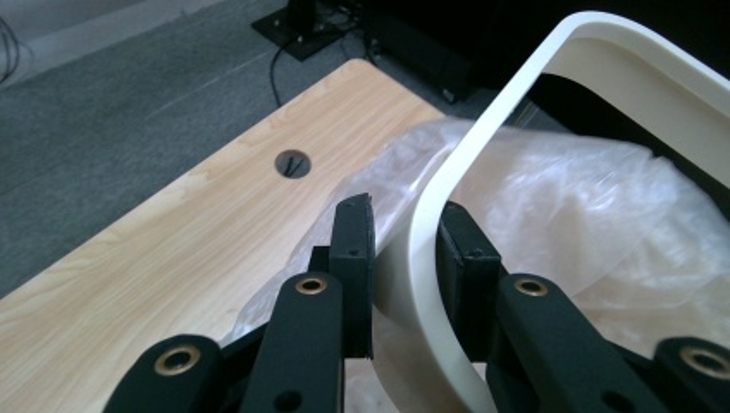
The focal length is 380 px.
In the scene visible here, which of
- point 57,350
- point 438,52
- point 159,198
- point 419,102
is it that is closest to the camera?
point 57,350

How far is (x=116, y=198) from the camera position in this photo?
1140 mm

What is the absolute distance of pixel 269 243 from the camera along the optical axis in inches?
17.75

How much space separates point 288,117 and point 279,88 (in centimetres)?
102.5

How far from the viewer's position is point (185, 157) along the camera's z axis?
125.5cm

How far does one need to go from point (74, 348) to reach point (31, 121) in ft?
4.128

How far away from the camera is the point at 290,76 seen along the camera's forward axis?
1539 mm

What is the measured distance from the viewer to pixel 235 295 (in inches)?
16.27

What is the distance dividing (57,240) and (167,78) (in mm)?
702

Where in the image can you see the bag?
(569,215)

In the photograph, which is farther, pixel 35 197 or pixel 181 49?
pixel 181 49

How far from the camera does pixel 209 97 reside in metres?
1.408

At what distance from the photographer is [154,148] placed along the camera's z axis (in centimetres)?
125.0

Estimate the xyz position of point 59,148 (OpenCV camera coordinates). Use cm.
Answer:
(-98.1, -18.6, 118.9)

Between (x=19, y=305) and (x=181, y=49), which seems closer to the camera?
(x=19, y=305)

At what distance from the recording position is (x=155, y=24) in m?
1.556

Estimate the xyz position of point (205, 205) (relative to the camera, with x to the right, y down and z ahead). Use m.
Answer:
(-0.197, -0.001, 0.460)

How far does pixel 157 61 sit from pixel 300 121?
4.045 ft
